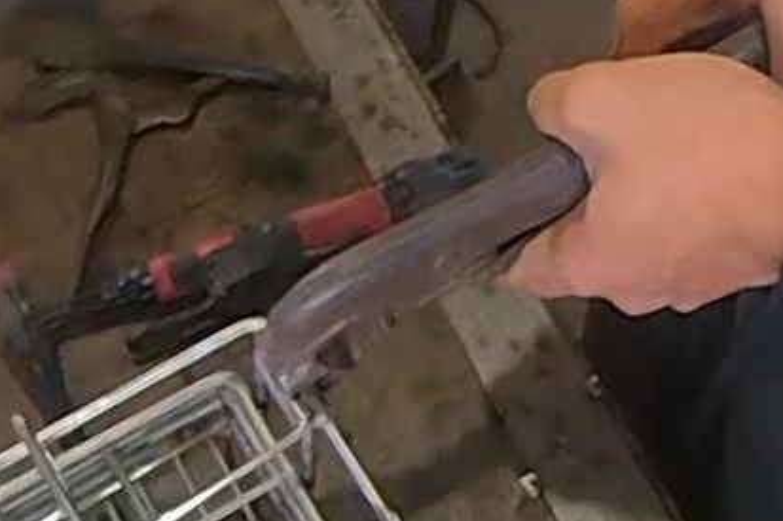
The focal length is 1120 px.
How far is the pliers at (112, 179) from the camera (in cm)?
58.1
